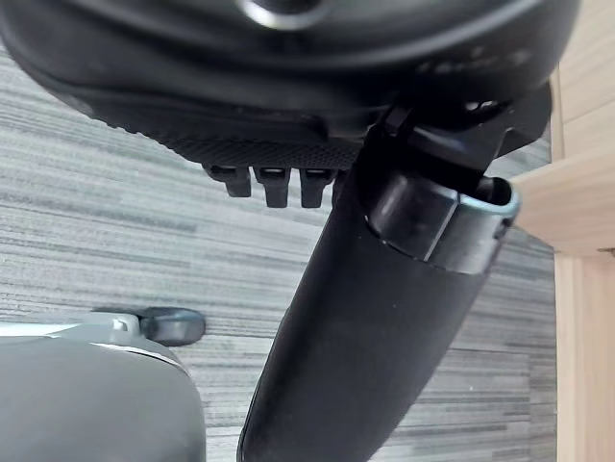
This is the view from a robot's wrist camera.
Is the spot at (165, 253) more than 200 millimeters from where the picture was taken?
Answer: Yes.
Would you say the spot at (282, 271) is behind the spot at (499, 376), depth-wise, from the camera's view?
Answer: No.
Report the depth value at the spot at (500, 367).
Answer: The camera is 791 millimeters from the spot at (500, 367).
